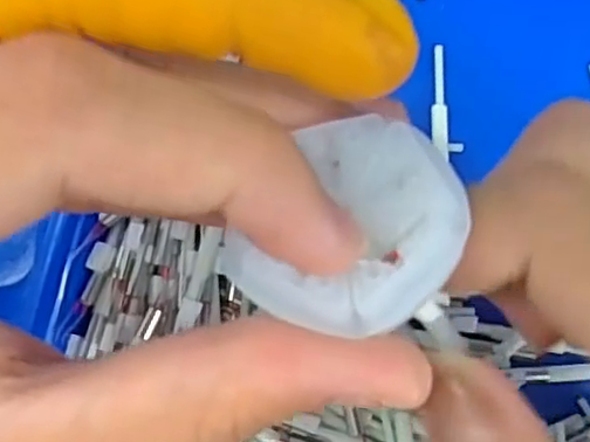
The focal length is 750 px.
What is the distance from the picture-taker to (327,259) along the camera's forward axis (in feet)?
0.338

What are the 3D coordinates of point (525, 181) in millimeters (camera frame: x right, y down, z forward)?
(38, -6, 121)

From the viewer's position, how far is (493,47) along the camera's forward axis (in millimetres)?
235

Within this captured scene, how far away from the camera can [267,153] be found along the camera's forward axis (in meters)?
0.094

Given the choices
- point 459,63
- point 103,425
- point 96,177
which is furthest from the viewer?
point 459,63

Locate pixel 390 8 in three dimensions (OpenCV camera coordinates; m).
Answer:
(0.013, -0.029, 0.101)

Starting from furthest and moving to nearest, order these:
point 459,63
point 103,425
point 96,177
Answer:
point 459,63, point 103,425, point 96,177

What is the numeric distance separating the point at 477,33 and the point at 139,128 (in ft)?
0.567

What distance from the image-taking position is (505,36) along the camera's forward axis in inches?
9.26

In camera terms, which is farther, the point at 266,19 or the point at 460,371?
the point at 460,371

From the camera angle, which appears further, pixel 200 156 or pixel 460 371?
pixel 460 371

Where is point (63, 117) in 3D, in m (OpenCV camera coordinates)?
(-0.025, -0.011, 0.084)

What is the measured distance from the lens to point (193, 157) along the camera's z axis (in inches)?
3.57

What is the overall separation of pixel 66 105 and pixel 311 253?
0.036 metres

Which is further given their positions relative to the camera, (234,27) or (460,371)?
(460,371)

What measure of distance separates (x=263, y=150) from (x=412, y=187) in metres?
0.030

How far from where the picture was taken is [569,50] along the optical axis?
23.6cm

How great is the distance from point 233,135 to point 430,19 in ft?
0.521

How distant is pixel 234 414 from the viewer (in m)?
0.108

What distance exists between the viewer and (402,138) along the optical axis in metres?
0.119

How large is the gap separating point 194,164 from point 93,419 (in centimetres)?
4.3

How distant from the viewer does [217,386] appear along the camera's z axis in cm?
10.7
